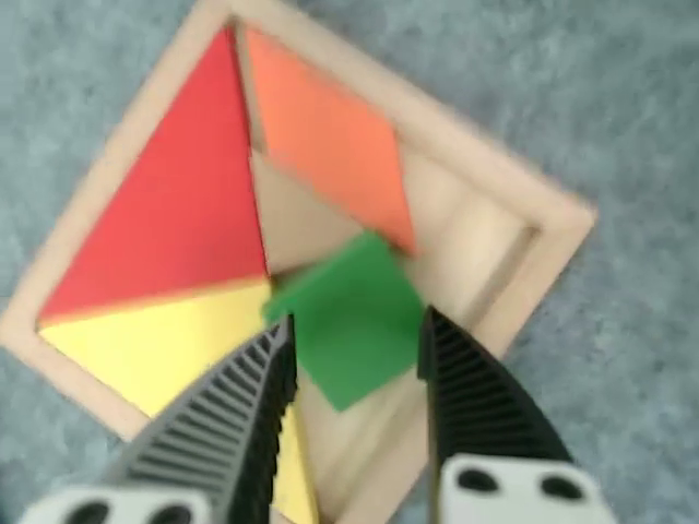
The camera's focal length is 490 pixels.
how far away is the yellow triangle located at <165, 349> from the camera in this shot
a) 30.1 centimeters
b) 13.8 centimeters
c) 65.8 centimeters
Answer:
b
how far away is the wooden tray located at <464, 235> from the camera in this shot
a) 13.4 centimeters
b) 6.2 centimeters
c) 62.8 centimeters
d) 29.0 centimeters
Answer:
a
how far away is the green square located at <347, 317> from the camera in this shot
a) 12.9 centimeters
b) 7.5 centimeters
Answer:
a
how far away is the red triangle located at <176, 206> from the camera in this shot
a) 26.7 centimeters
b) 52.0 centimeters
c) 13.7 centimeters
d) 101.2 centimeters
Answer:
c
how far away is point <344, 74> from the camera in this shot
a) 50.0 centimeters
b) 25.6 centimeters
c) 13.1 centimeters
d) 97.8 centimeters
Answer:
c
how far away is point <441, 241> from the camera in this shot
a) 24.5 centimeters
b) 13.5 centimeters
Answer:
b
